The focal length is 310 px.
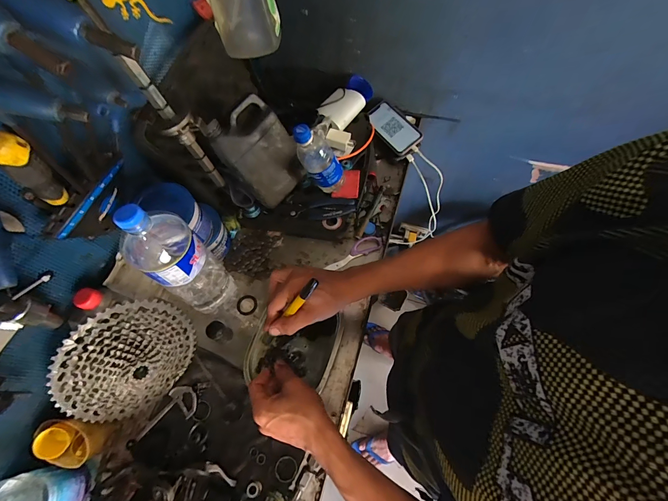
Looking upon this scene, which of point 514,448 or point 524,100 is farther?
point 524,100

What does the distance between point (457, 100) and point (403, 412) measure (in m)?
0.705

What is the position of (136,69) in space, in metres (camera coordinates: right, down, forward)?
(-0.261, -0.239, 0.411)

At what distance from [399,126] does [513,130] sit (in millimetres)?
309

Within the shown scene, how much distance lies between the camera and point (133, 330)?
483 millimetres

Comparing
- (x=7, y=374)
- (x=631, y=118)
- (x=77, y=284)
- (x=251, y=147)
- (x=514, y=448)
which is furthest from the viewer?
(x=631, y=118)

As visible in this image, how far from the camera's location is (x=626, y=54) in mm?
637

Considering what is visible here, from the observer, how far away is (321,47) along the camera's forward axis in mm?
736

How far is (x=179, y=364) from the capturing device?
556 millimetres

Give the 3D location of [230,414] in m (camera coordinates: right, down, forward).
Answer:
(-0.178, 0.283, 0.536)

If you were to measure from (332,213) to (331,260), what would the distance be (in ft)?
0.330

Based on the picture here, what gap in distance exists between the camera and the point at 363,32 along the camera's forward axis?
27.35 inches

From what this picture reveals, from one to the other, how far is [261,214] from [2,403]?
18.10 inches

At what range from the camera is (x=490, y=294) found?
42.2 centimetres

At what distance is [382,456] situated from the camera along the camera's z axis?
117.3 cm

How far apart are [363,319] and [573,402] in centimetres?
42.6

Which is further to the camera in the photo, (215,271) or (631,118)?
(631,118)

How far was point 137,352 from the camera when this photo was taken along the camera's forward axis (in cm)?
47.7

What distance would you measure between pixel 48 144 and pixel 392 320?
1259mm

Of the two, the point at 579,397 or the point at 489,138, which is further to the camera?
the point at 489,138

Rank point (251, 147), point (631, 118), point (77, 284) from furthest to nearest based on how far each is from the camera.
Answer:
point (631, 118) > point (251, 147) > point (77, 284)

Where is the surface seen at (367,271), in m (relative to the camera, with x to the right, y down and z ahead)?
(0.050, 0.030, 0.458)

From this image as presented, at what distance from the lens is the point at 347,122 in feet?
2.428
